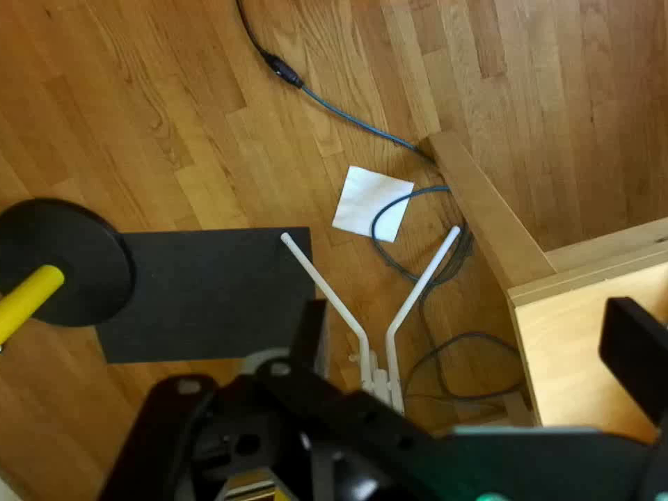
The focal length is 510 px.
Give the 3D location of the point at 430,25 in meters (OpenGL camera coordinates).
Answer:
(0.206, 0.481, -1.079)

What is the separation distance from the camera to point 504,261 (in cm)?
58.2

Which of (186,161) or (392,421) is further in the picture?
(186,161)

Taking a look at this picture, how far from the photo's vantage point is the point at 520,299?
512mm

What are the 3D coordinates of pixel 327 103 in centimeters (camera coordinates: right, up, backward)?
(-1.3, 33.3, -116.0)

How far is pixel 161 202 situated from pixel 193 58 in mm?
353

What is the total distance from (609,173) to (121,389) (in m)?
1.47

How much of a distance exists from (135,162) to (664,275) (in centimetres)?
111.4

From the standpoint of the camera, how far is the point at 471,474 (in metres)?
0.07

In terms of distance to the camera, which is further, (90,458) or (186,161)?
(90,458)

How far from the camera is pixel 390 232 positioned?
1291 mm

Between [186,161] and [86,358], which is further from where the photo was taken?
[86,358]

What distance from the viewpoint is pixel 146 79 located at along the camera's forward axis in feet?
3.77

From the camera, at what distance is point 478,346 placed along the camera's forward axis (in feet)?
4.78

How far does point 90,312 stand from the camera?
1397mm

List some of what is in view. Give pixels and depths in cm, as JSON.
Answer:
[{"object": "floor", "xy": [257, 140], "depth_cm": 120.0}, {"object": "table", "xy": [570, 362], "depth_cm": 54.3}]

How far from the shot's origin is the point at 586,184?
1.23 metres

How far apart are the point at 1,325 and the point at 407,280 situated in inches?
36.89
